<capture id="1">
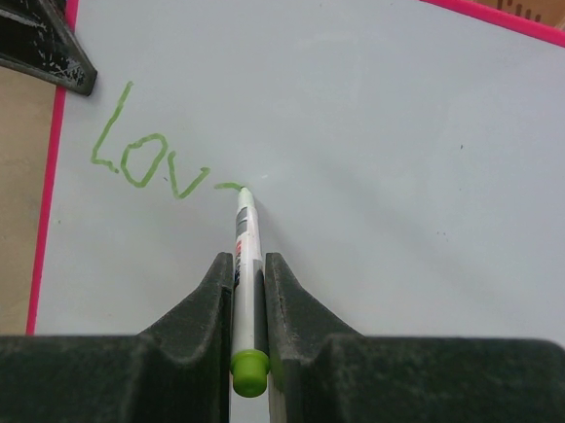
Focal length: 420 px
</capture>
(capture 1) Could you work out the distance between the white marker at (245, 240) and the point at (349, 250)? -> 8.3 centimetres.
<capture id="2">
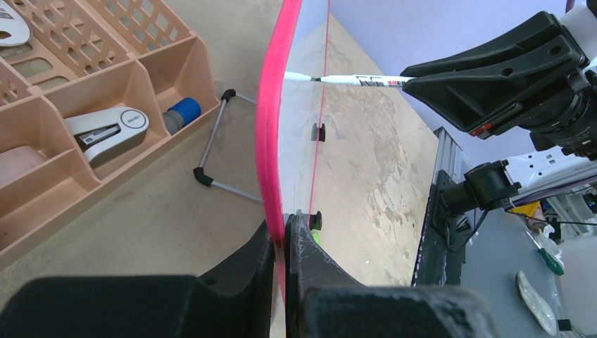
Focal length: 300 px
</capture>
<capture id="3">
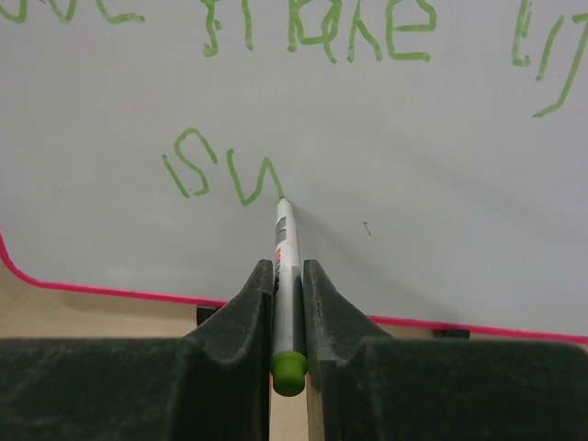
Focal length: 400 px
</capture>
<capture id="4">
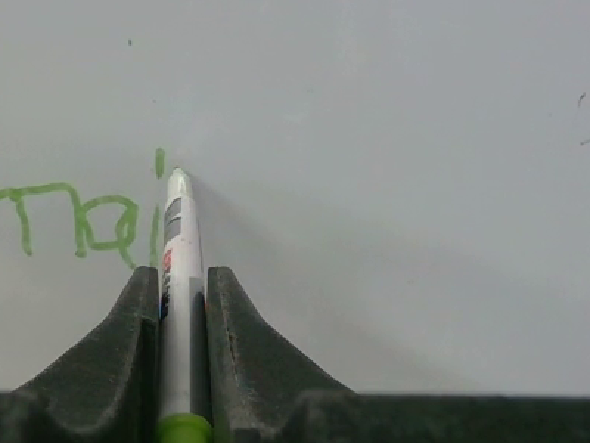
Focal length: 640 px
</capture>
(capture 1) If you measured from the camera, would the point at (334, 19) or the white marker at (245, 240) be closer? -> The white marker at (245, 240).
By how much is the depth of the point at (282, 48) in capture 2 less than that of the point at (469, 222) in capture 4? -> 15.0 centimetres.
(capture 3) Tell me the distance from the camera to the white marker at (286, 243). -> 16.0 centimetres.
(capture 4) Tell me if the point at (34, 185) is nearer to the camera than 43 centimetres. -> Yes.
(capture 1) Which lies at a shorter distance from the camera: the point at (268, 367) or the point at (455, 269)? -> The point at (268, 367).
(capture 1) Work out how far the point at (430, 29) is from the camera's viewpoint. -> 19.4 centimetres.
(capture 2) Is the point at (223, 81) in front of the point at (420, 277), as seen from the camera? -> Yes.
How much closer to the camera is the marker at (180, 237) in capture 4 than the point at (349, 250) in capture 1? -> 6.7 centimetres.
